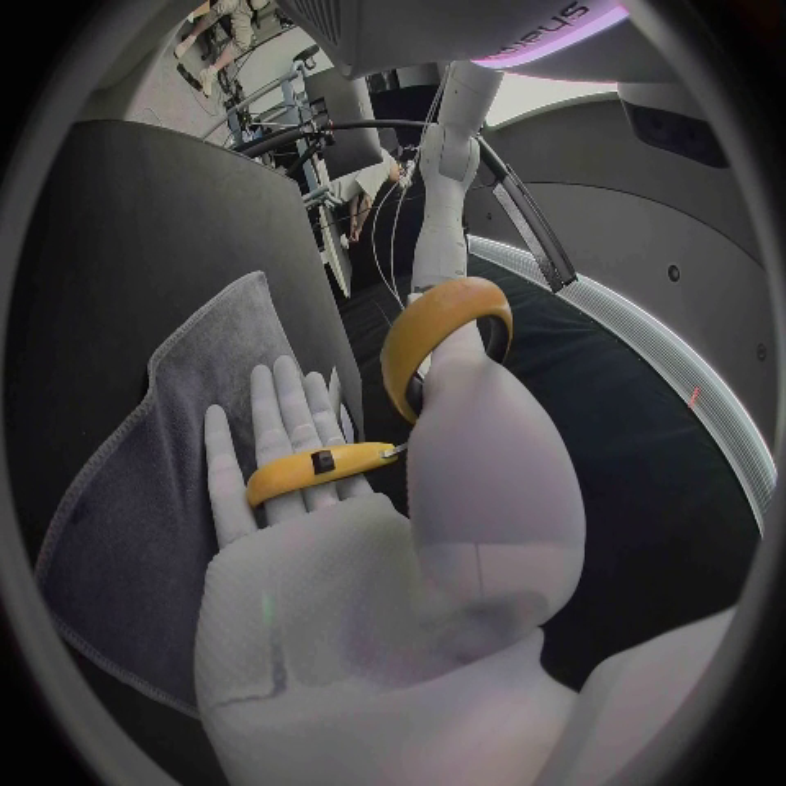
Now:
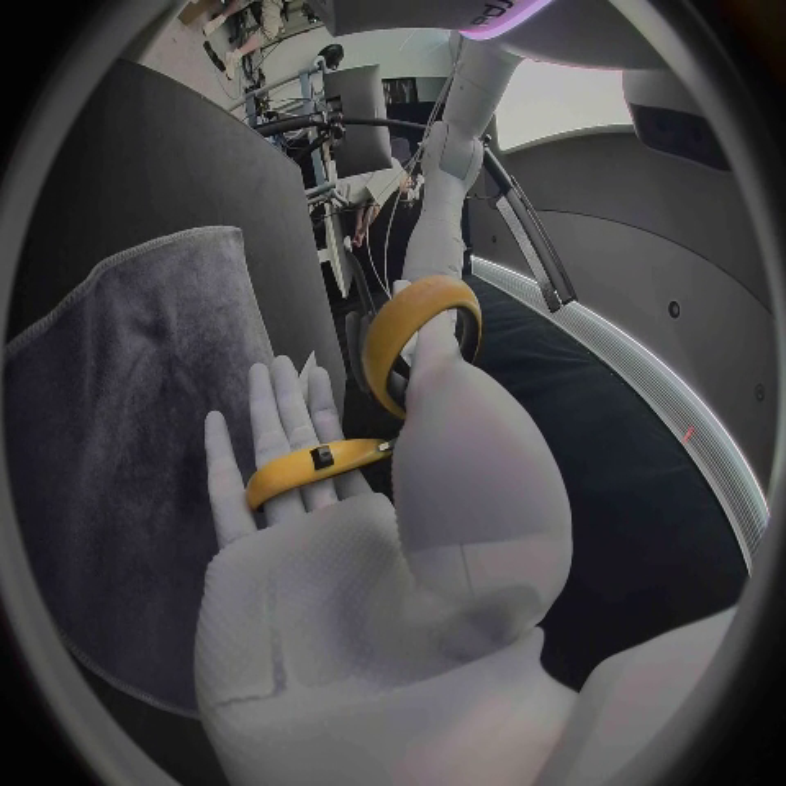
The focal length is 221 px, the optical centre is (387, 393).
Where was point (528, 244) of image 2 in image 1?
[526, 228]
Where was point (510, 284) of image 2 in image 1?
[508, 259]
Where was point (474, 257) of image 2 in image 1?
[470, 236]
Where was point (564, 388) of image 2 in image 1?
[570, 360]
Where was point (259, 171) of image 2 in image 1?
[266, 202]
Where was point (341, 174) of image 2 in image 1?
[332, 175]
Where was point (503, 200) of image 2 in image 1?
[499, 187]
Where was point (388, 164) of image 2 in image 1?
[379, 158]
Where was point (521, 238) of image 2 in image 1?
[519, 221]
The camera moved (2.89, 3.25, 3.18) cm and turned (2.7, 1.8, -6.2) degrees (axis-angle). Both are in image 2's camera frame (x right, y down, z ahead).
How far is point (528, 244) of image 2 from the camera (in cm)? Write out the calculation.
In image 1: (526, 228)
Lens distortion: too large to triangulate
Depth by eye ≈ 58.3 cm
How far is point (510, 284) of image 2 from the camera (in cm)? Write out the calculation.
In image 1: (508, 259)
Lens distortion: too large to triangulate
Depth by eye ≈ 205.7 cm
